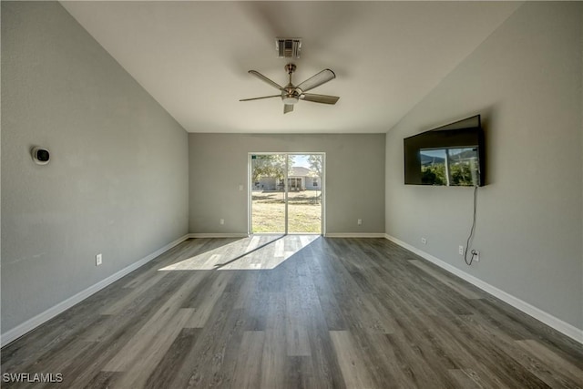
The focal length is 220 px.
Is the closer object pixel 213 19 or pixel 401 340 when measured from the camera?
pixel 401 340

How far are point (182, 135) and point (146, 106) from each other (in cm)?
136

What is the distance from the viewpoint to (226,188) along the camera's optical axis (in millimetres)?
5262

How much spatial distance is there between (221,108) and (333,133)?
2.54 meters

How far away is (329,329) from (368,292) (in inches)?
33.6

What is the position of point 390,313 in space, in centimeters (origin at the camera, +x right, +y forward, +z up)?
(94, 214, -114)

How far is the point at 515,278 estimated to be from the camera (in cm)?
230

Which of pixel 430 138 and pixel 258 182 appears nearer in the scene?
pixel 430 138

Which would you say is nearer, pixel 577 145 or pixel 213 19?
pixel 577 145

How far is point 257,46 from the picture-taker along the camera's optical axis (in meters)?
2.68

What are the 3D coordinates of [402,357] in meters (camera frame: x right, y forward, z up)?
(0.79, 1.60, -1.16)

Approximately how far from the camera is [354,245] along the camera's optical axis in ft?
15.0

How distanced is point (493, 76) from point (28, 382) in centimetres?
479

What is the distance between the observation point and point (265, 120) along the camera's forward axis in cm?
464

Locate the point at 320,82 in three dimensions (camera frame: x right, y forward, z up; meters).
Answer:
(0.34, 2.63, 1.31)

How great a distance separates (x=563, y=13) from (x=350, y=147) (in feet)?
11.6

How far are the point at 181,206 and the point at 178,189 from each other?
400 millimetres

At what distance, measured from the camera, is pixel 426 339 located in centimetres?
179

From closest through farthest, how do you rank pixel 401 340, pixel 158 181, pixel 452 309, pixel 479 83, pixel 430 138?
pixel 401 340, pixel 452 309, pixel 479 83, pixel 430 138, pixel 158 181

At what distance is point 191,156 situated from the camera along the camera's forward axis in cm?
521

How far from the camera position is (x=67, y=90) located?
2264mm

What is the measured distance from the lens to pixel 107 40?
103 inches

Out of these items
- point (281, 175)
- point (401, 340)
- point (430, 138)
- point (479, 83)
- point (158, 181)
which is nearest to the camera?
point (401, 340)
